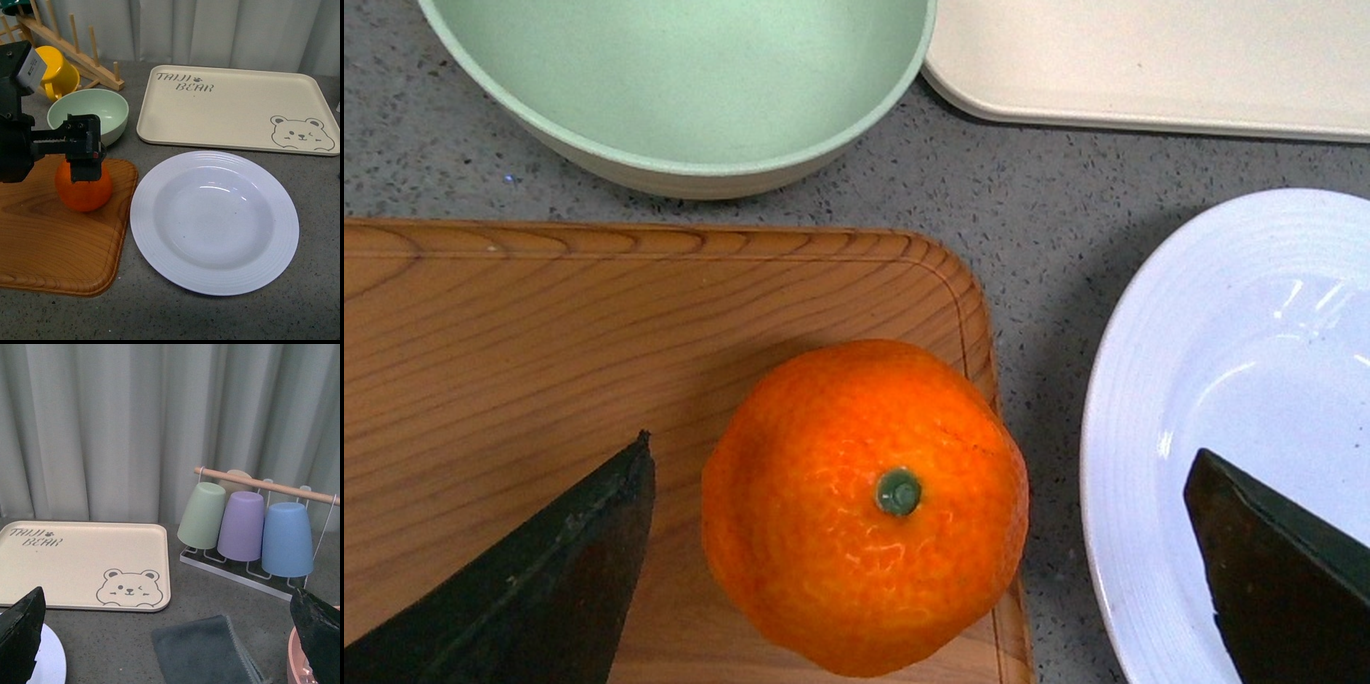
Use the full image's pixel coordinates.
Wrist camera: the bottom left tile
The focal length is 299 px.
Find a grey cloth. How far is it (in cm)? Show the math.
Pixel: (204, 658)
Endpoints: (163, 674), (250, 655)
Size in the image = √((250 - 163)² + (674 - 655)²) = 89 px
Real size ≈ 12.2 cm
Distance from the camera = focal length · real size / size in the image = 299 · 12.2 / 89 = 41.0 cm
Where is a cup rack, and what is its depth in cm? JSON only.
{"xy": [278, 486], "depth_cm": 51.0}
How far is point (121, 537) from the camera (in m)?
0.682
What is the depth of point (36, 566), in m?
0.592
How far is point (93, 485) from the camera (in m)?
0.714
